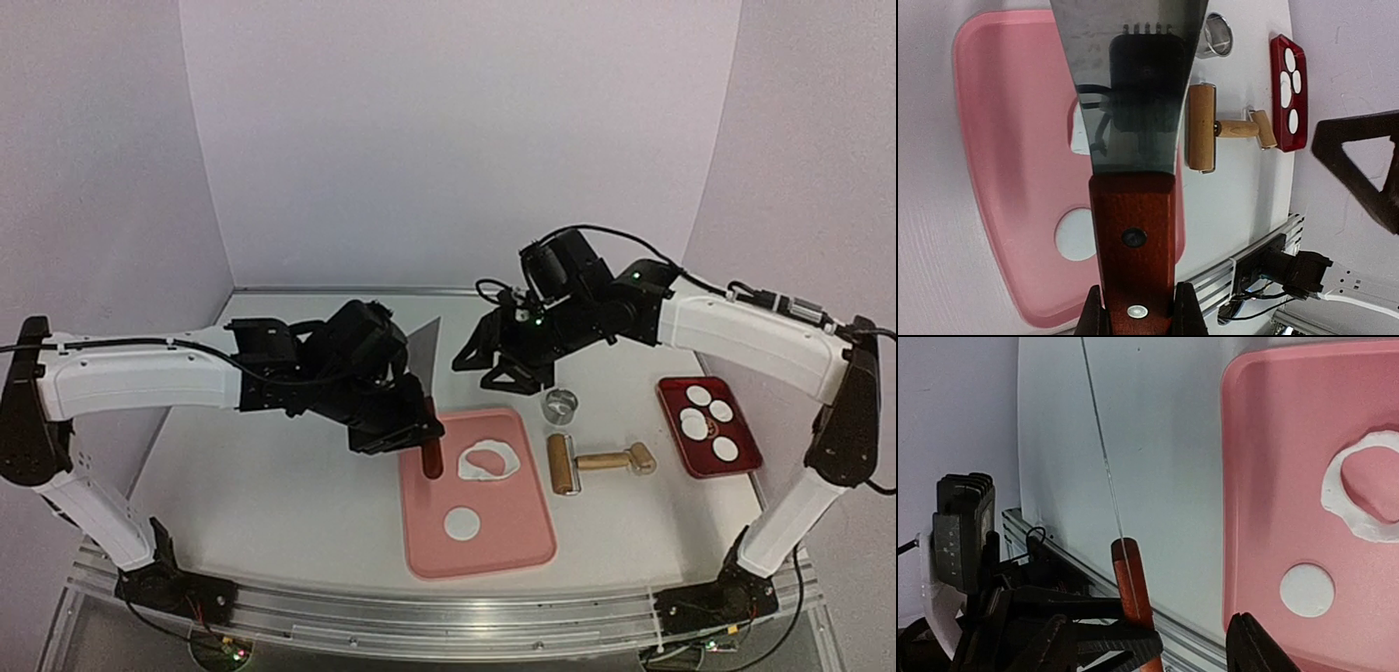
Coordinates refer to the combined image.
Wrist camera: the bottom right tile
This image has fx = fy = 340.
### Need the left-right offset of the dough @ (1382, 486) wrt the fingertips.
right: 17.7cm

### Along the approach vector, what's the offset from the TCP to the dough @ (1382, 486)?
around 12.7cm

